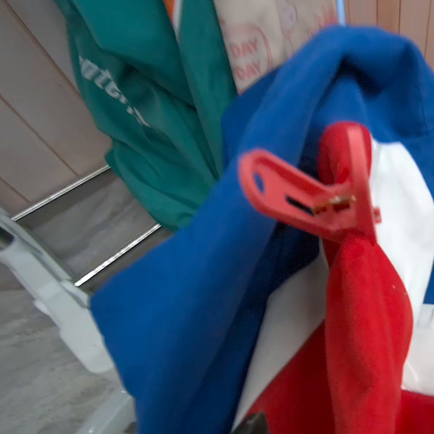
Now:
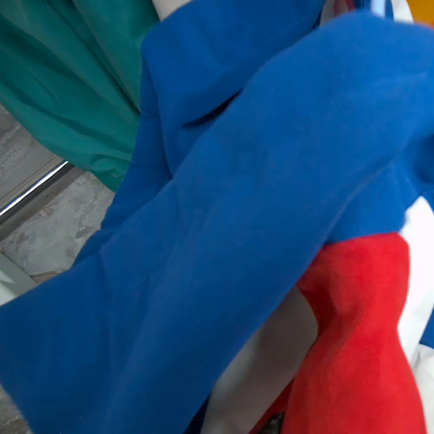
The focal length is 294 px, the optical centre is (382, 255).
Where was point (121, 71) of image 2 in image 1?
[214, 143]
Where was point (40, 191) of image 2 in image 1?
[133, 252]
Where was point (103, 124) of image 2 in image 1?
[190, 192]
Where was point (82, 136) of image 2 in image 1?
[175, 201]
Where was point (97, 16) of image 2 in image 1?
[208, 107]
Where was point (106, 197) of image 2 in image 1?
hidden
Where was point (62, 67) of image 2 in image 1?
[171, 156]
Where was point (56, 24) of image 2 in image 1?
[179, 120]
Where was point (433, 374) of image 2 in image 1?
out of view
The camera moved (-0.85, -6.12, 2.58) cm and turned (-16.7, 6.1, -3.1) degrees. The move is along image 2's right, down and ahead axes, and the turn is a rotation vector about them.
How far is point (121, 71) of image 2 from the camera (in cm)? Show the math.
Same point in image 1: (214, 143)
Lens distortion: small, but non-square pixels can throw off triangulation
Depth by eye ≈ 16.6 cm
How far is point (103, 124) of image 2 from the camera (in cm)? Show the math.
Same point in image 1: (190, 192)
Lens distortion: small, but non-square pixels can throw off triangulation
Depth by eye ≈ 23.2 cm
